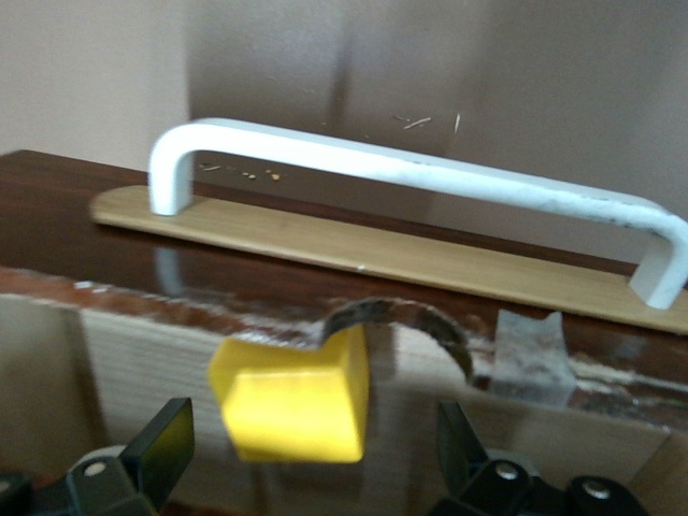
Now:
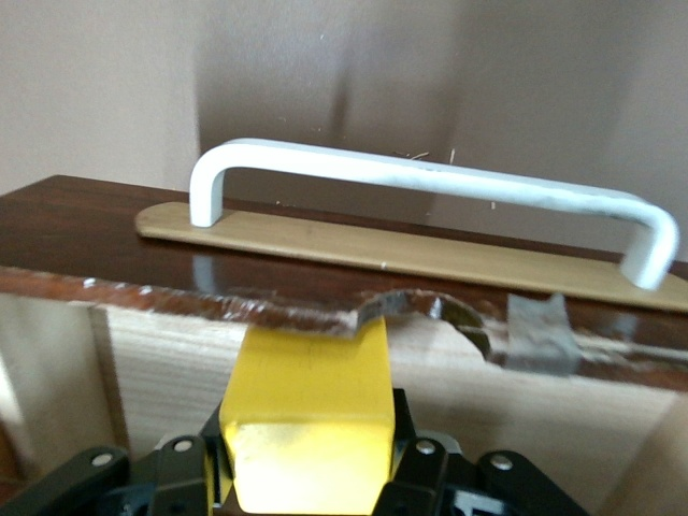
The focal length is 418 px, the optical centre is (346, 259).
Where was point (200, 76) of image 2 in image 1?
[195, 52]
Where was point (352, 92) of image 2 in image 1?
[354, 76]
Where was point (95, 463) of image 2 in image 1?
on the gripper
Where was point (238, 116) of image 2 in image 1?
[233, 97]
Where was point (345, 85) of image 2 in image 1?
[347, 67]
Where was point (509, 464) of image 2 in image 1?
on the gripper
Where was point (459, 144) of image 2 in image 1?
[467, 137]
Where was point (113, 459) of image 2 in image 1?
on the gripper
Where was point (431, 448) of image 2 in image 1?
on the gripper
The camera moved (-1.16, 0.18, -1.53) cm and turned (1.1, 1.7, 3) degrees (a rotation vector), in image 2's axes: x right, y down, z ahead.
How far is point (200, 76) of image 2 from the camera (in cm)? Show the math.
Same point in image 1: (195, 52)
Lens distortion: small
With the camera's turn undone = (195, 52) rotated by (-1.1, -1.7, -3) degrees = (172, 68)
Parallax in x = 172 - 200 = -28 px
Pixels from centre = 172 - 346 = -174 px
Depth = (focal length × move right - pixels from centre × move ahead) / parallax = (418 × (-1.16) - (-174) × (-1.53)) / (-28) = (-484.88 - 266.22) / (-28) = -751.1 / (-28) = 26.8 cm
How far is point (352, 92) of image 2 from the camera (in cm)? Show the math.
Same point in image 1: (354, 76)
Lens distortion: small
With the camera's turn undone = (354, 76) rotated by (-1.1, -1.7, -3) degrees = (332, 86)
Parallax in x = 332 - 352 = -20 px
Pixels from centre = 332 - 346 = -14 px
Depth = (focal length × move right - pixels from centre × move ahead) / parallax = (418 × (-1.16) - (-14) × (-1.53)) / (-20) = (-484.88 - 21.42) / (-20) = -506.3 / (-20) = 25.3 cm
